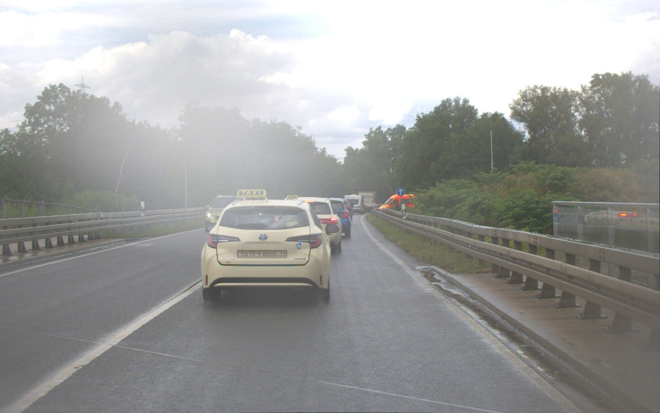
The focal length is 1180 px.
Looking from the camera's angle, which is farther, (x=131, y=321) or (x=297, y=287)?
(x=297, y=287)

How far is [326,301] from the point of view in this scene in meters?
15.6

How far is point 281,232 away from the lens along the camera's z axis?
1526 centimetres

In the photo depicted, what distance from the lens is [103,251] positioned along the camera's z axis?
98.0 ft

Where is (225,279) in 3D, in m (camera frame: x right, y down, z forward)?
(-1.32, 0.98, 15.19)

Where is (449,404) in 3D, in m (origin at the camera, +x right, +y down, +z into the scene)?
(0.88, 1.45, 8.52)

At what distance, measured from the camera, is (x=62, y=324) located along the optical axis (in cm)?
1325

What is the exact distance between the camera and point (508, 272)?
19.6 m

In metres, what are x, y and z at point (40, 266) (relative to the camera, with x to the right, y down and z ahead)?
(-5.73, 1.28, 23.48)

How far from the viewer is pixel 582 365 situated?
10.1m

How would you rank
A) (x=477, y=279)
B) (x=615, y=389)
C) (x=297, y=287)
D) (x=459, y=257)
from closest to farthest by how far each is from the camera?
(x=615, y=389) < (x=297, y=287) < (x=477, y=279) < (x=459, y=257)

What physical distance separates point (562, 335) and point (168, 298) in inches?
275

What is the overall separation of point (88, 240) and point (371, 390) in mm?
25996

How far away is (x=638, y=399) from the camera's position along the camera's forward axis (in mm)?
8367

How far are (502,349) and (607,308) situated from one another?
2.17m

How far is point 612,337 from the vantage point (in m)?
11.6

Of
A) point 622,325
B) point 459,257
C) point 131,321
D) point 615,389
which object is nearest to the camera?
point 615,389

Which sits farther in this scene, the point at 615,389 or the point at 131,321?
the point at 131,321

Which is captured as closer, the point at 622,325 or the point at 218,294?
the point at 622,325

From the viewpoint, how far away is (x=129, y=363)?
1041 cm

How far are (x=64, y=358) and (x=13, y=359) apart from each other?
17.7 inches

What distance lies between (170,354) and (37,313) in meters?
4.28

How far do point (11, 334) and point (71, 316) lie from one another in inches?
75.8
